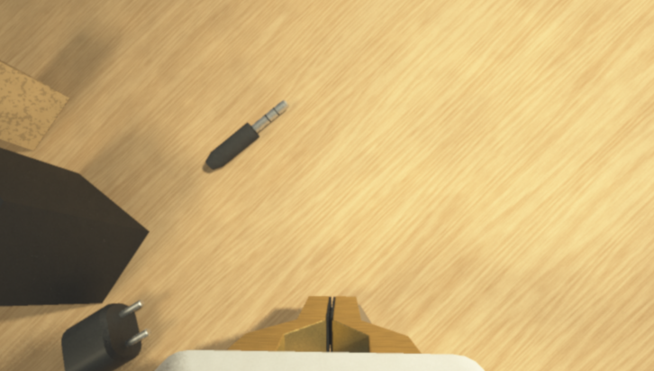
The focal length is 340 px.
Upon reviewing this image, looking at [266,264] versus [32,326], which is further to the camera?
[32,326]

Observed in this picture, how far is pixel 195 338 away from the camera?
0.21 meters

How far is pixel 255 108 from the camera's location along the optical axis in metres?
0.25

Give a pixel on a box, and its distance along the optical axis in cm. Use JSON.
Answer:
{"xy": [6, 100], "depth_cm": 29.2}

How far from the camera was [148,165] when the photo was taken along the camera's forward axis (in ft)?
0.89

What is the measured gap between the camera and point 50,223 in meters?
0.19

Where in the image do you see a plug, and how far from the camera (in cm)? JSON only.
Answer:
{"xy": [242, 138], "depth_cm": 23.4}

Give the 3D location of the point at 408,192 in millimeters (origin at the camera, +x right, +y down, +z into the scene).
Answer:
(48, 4, 196)

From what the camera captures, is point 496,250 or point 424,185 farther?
point 424,185

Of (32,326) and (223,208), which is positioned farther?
(32,326)

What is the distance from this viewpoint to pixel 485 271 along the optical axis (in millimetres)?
170

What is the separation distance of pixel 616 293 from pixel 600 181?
55 mm

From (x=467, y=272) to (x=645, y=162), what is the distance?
0.10m

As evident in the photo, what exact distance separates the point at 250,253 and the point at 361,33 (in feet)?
0.56

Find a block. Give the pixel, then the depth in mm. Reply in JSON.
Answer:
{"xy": [38, 232], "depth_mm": 191}

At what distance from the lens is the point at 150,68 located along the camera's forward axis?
304mm

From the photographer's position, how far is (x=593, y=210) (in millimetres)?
162

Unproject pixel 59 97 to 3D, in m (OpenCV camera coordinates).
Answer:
(-0.241, -0.078, 0.320)

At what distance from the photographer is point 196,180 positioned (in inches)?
9.86

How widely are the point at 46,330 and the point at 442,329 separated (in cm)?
28.0
